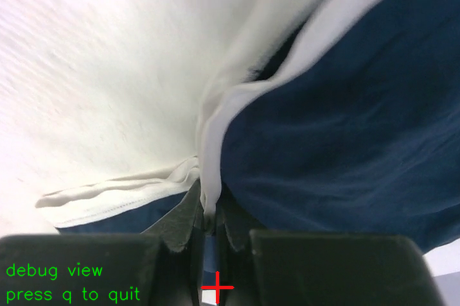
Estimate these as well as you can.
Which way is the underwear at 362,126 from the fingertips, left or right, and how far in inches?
2.6 inches right

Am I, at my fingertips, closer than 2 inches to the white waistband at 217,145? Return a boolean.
true

